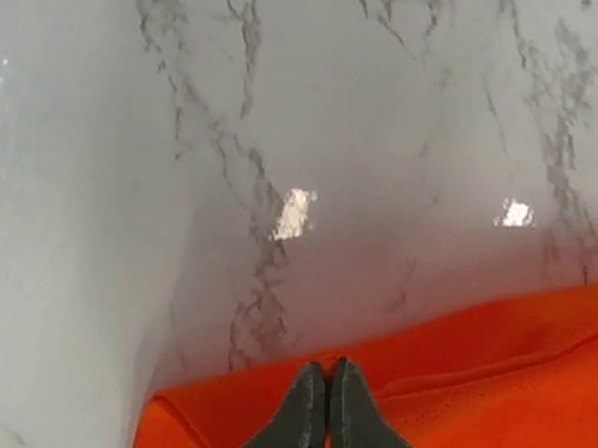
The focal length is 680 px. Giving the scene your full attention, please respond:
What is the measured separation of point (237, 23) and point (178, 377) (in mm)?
98

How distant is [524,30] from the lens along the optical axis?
0.192 m

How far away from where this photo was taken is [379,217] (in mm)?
197

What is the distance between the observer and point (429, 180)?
19.8 cm

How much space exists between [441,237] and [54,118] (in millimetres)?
112

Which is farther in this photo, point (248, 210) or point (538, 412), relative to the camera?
point (538, 412)

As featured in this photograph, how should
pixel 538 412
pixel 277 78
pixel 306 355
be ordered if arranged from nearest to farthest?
pixel 277 78, pixel 306 355, pixel 538 412

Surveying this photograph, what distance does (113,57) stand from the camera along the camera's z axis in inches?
6.50

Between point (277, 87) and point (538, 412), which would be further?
point (538, 412)

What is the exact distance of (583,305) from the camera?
0.724 feet

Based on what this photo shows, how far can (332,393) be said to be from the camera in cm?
12.1

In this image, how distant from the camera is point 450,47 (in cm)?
18.8

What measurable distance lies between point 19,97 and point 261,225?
6.7 cm

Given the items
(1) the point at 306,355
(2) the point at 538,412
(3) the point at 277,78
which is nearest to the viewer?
(3) the point at 277,78

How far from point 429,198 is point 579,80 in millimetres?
57

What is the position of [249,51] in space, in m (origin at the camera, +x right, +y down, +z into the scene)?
(-0.012, -0.042, 0.173)

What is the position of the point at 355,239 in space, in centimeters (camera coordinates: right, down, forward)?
(1.6, 0.5, 19.7)

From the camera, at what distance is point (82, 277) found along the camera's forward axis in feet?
0.586

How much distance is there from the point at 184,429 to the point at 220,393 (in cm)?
1.4

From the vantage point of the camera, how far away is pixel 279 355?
0.202m

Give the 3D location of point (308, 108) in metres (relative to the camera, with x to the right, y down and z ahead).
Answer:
(0.003, -0.030, 0.182)

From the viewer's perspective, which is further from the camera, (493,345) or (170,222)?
(493,345)

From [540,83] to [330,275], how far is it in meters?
0.083
